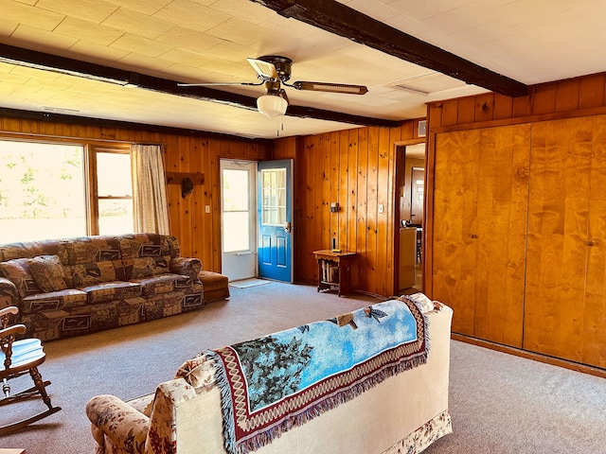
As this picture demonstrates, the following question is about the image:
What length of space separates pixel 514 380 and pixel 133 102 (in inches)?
178

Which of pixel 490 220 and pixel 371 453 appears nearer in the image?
pixel 371 453

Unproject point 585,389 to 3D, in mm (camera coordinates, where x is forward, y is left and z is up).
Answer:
(3154, -2168, -1246)

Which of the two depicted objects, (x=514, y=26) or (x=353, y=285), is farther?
(x=353, y=285)

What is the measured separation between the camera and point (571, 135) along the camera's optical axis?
11.5 ft

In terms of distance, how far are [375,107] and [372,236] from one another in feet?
6.56

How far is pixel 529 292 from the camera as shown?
379 centimetres

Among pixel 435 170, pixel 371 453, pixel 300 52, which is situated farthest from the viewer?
pixel 435 170

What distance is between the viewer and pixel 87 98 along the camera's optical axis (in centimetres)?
426

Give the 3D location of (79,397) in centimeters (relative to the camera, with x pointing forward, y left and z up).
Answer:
(302, 164, -125)

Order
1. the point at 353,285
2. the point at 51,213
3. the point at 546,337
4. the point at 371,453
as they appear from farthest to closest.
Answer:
the point at 353,285, the point at 51,213, the point at 546,337, the point at 371,453

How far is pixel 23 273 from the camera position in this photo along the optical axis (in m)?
4.27

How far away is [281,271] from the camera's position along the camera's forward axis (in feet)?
23.3

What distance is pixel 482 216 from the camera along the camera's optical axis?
4.06 meters

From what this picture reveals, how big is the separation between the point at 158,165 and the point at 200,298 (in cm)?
208

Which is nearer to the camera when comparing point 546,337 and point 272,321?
point 546,337

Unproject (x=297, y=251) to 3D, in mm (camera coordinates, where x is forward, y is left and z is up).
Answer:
(7086, 90, -416)

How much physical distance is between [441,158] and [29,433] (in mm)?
4165

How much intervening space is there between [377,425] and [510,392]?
1641mm

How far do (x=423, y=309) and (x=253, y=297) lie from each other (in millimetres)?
3959

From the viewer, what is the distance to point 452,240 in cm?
431

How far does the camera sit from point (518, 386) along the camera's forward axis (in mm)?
3191

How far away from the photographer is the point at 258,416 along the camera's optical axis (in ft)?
4.97
